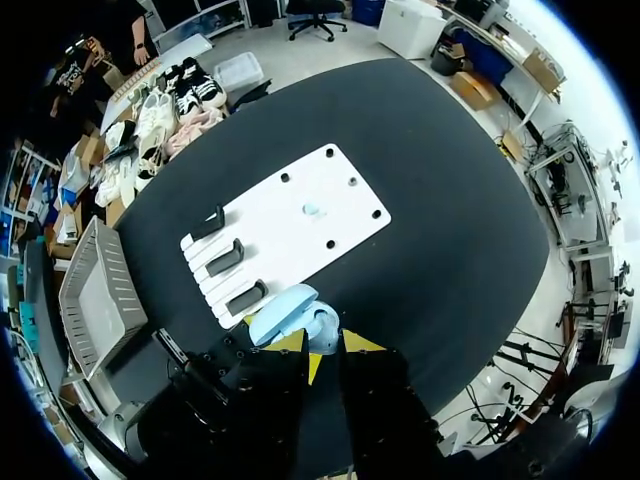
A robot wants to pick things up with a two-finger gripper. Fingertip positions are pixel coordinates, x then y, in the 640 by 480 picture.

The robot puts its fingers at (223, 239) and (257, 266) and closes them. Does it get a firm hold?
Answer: Yes

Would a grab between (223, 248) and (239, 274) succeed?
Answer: Yes

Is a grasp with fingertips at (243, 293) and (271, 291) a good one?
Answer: No

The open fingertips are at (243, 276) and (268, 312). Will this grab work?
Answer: Yes

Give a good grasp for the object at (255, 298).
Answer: [[246, 277], [265, 311]]

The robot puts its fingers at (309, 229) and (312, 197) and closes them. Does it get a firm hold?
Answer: Yes

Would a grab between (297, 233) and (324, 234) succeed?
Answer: No

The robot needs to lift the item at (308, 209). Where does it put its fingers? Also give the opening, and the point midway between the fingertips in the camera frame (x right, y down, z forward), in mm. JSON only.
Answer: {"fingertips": [[310, 225], [311, 201]], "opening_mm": 35, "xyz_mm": [-19, -54, 291]}

